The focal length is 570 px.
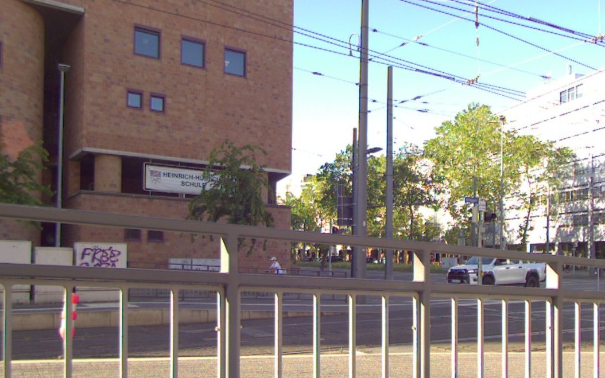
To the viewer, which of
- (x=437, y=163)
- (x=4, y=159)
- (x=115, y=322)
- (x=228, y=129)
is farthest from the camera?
(x=437, y=163)

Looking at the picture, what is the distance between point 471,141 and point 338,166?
54.2 feet

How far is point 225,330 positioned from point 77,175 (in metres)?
29.9

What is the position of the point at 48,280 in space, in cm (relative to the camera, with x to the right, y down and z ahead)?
(-577, 201, 1279)

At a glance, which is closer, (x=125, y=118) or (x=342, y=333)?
(x=342, y=333)

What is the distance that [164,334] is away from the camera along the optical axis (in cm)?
934

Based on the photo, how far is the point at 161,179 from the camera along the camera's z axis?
101 feet

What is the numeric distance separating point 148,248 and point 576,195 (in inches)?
2457

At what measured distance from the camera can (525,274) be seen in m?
25.3

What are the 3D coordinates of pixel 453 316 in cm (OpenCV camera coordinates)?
(344, 278, 1260)

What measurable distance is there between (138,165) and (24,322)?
25.0 meters

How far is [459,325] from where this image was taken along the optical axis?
10904 millimetres

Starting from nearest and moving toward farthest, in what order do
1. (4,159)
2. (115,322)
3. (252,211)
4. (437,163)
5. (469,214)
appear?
(115,322) < (469,214) < (4,159) < (252,211) < (437,163)

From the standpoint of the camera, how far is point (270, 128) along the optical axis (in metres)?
34.4

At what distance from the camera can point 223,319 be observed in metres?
11.6

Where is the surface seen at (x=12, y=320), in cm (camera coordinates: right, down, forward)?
(-514, 224, 992)

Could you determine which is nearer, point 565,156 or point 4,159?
point 4,159

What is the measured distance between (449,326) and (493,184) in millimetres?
56420

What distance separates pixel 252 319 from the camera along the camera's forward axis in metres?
11.6

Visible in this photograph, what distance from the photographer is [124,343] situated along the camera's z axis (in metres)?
8.34

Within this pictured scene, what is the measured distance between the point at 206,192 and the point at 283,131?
9375 mm

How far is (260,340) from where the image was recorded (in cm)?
876
